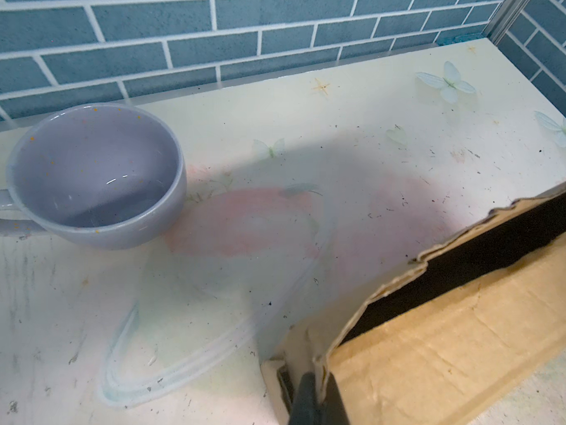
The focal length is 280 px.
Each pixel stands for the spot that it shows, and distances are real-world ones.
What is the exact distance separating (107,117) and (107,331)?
177 millimetres

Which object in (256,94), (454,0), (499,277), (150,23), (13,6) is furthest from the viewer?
(454,0)

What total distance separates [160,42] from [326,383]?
1.339 feet

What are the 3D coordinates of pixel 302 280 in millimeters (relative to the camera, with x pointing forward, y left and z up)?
(295, -23, -69)

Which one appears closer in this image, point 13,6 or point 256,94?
point 13,6

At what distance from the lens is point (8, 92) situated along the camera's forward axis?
0.351 meters

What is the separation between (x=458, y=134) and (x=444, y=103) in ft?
0.216

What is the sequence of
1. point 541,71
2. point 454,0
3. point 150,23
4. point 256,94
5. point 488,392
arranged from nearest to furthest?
point 488,392
point 150,23
point 256,94
point 454,0
point 541,71

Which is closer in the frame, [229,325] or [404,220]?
[229,325]

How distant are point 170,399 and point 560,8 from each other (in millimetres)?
884

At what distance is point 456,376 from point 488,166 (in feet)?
1.363

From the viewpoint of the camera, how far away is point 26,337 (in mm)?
254

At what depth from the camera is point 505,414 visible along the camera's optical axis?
0.822 ft

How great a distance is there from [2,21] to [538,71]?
0.883 m

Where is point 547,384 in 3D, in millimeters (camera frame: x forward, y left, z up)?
(267, -294, -177)

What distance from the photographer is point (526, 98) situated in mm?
503

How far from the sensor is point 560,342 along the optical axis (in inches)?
4.65

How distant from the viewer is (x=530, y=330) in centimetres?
11.8

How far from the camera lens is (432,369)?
0.344 feet

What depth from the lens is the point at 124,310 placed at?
26.9cm

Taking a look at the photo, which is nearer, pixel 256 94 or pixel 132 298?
pixel 132 298

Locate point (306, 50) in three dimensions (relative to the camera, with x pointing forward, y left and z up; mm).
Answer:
(467, -42, 248)

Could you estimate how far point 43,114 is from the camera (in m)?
0.383
